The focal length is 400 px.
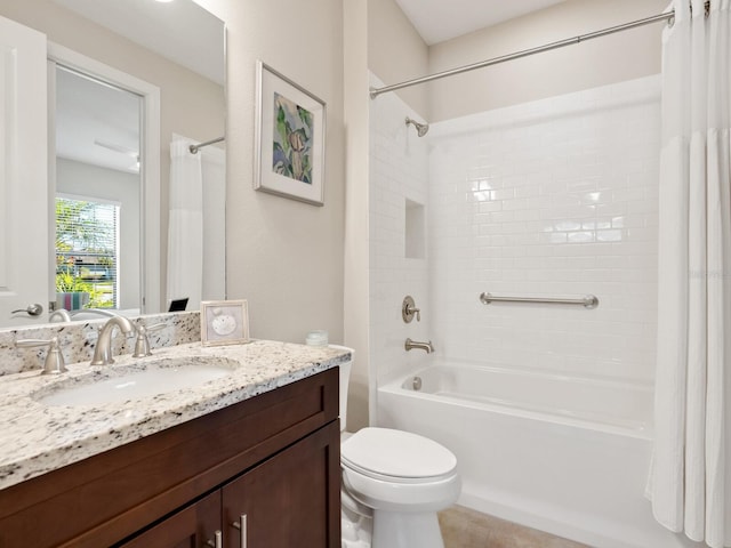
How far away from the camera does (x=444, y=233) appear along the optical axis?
2723 millimetres

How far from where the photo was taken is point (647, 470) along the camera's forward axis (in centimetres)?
154

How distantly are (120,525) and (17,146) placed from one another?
82 centimetres

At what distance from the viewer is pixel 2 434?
0.53 metres

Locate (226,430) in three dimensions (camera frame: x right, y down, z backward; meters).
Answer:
(-0.26, 0.29, -0.74)

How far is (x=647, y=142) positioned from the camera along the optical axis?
2.15 meters

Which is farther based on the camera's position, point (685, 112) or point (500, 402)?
point (500, 402)

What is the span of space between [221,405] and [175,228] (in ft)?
2.42

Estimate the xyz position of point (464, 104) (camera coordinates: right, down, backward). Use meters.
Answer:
(0.67, -1.15, -2.69)

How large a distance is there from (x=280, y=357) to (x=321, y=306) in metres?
0.88

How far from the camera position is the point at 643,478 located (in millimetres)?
1550

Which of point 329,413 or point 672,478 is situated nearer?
point 329,413

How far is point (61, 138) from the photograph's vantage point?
3.07 ft

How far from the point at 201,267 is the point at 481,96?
2.19m

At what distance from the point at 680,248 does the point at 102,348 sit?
1888mm

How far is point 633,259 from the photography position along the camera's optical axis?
7.17 feet

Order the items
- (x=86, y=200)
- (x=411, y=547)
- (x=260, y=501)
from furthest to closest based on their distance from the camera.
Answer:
(x=411, y=547) > (x=86, y=200) > (x=260, y=501)

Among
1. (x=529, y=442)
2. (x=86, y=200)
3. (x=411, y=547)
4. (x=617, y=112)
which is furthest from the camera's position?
(x=617, y=112)

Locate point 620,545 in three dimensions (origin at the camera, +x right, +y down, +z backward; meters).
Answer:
(1.03, 1.10, -1.60)

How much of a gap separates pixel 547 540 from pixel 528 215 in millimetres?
1716

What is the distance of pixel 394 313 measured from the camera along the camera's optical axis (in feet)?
7.43

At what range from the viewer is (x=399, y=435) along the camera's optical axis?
5.32 ft

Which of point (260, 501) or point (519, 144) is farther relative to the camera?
point (519, 144)
